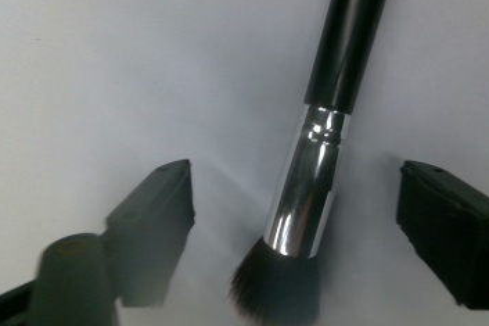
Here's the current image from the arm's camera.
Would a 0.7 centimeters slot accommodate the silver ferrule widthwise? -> no
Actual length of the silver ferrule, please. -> 5.0 centimeters
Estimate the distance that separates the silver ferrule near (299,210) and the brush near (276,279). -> 2.5 centimeters
